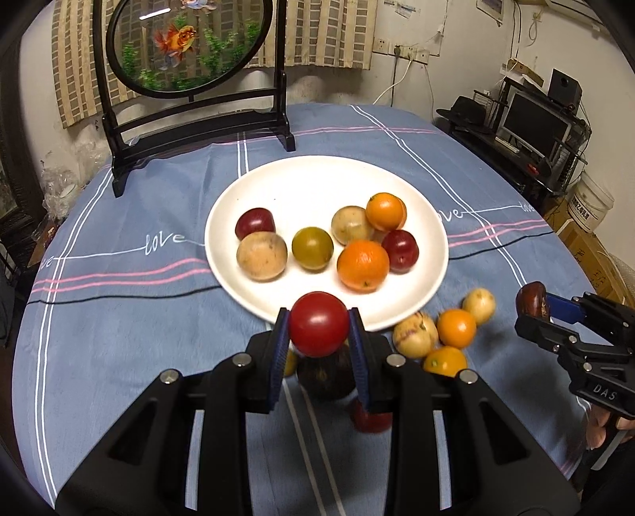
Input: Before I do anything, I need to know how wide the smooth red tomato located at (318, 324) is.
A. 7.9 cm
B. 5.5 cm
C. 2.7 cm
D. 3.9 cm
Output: C. 2.7 cm
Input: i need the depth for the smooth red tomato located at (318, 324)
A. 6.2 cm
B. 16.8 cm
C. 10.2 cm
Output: C. 10.2 cm
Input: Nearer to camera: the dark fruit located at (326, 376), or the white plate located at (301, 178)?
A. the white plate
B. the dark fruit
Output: B. the dark fruit
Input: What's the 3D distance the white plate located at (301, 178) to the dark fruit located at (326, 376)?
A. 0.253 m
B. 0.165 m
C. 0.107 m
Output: A. 0.253 m
